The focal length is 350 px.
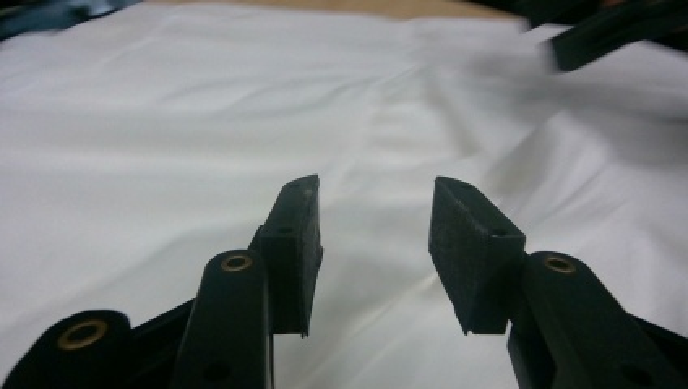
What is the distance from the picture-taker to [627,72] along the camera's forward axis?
1.100 feet

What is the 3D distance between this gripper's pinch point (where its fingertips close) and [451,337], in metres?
0.109

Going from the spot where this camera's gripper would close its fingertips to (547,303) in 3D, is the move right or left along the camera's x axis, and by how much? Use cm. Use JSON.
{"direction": "right", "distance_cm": 2.6}

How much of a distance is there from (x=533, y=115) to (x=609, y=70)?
117 millimetres

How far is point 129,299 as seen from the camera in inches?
7.75

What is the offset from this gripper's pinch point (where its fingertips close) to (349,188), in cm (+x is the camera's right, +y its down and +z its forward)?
(-0.6, -0.6, 13.0)

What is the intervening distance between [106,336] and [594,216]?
257 mm

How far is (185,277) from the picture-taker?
205 mm

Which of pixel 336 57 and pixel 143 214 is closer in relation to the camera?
pixel 143 214

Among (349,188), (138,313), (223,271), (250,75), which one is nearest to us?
(223,271)

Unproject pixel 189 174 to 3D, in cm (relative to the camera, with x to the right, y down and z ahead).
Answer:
(-11.1, -1.5, 25.2)

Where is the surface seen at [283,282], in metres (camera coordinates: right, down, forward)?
(-0.013, 0.019, 0.077)

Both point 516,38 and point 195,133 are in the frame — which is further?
point 516,38

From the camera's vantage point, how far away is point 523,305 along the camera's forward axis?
7.3 cm

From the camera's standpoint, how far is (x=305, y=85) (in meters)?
0.318

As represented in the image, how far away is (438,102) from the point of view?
12.01 inches

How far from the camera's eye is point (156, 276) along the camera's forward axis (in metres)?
0.205

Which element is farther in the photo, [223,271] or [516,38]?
[516,38]

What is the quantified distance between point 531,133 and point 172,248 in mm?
276

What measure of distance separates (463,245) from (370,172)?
170 millimetres

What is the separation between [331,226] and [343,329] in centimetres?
6.5

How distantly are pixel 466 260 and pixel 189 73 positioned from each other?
32.7 cm

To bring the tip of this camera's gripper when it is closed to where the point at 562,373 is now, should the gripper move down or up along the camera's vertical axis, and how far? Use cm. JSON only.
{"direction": "down", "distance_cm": 2.5}

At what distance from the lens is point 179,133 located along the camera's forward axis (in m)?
0.278

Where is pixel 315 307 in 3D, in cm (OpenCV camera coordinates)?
(-1.6, 6.1, 19.3)

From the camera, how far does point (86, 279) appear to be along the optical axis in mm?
204

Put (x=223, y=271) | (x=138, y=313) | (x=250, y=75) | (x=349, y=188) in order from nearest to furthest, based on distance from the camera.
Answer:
(x=223, y=271) < (x=138, y=313) < (x=349, y=188) < (x=250, y=75)
